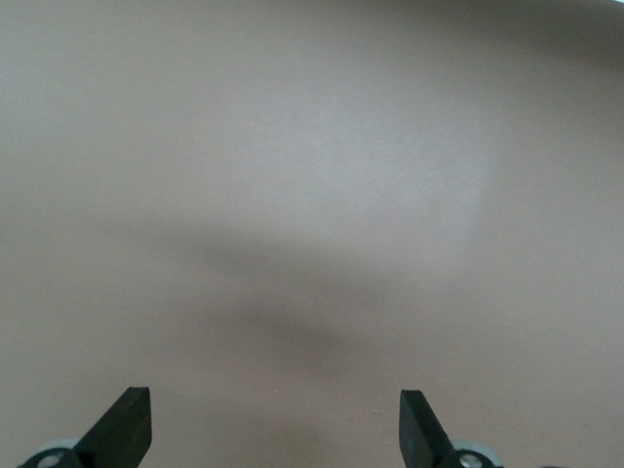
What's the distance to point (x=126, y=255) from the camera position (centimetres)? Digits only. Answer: 45.9
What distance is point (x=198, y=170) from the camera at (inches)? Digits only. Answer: 17.7
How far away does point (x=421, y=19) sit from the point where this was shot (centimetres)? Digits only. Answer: 42.9
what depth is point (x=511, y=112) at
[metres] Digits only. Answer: 0.435
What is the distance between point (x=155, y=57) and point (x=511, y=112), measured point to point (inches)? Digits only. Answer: 14.7
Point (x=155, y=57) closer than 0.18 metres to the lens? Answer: No.
